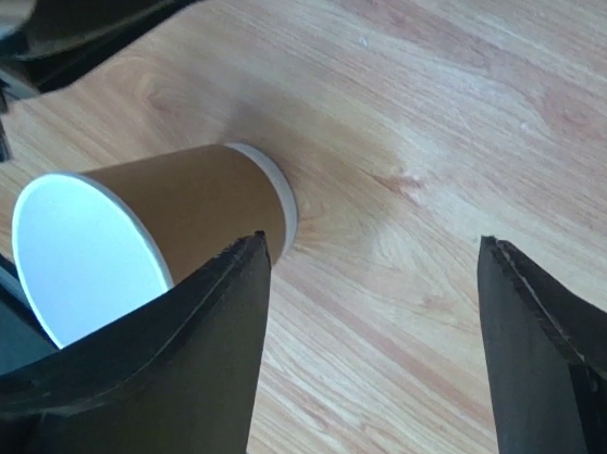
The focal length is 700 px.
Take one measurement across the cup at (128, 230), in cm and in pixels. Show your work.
Real size ≈ 11.5 cm
Endpoints: (19, 274), (280, 170)
Apparent size = √((280 - 19)² + (274 - 170)²) = 281 px
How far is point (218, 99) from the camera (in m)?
0.327
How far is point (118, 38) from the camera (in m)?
0.201
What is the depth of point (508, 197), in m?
0.267
